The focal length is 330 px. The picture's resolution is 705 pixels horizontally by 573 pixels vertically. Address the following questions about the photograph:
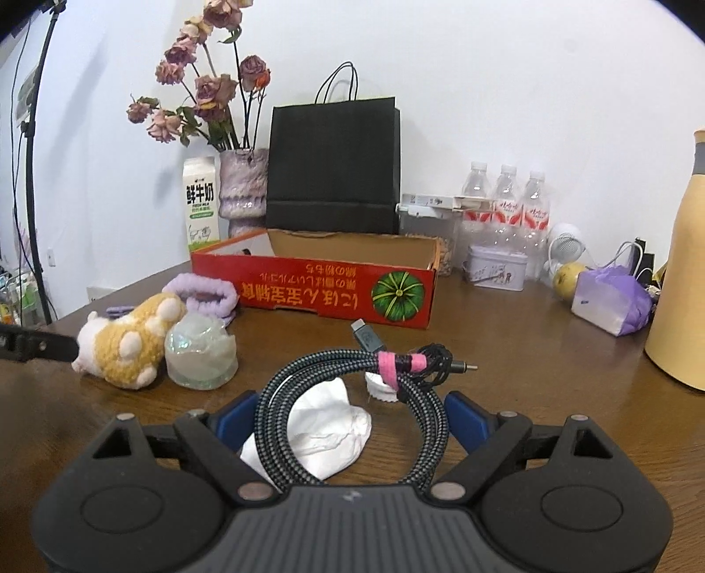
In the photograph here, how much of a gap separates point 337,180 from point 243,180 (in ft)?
0.64

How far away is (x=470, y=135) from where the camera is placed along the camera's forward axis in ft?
1.86

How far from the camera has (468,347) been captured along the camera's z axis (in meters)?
0.34

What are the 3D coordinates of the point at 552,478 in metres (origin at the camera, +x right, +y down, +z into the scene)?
(0.041, 0.034, 0.053)

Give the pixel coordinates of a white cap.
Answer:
[378, 383]

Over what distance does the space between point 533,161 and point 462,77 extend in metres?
0.23

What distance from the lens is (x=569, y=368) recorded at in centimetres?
28.9

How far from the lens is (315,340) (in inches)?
13.40

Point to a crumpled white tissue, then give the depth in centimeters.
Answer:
(328, 433), 19.6 centimeters

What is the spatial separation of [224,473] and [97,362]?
9.66 inches

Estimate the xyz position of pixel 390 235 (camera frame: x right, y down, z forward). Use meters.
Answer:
(0.064, -0.145, 0.563)

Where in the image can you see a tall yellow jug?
(680,273)

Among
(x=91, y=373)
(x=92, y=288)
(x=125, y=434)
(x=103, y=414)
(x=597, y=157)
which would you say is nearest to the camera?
(x=125, y=434)

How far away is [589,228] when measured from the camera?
56.0 cm

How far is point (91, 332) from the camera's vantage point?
0.23 m

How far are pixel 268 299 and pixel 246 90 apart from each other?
416mm

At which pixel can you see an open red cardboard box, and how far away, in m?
[317, 287], 0.381 m

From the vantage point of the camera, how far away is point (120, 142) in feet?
2.50

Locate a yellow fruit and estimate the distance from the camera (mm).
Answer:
(565,275), 461 mm

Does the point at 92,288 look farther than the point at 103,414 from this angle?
Yes

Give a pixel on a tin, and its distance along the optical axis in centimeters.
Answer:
(495, 266), 52.4 centimeters

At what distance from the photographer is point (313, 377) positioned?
0.473ft

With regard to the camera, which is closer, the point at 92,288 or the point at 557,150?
the point at 557,150
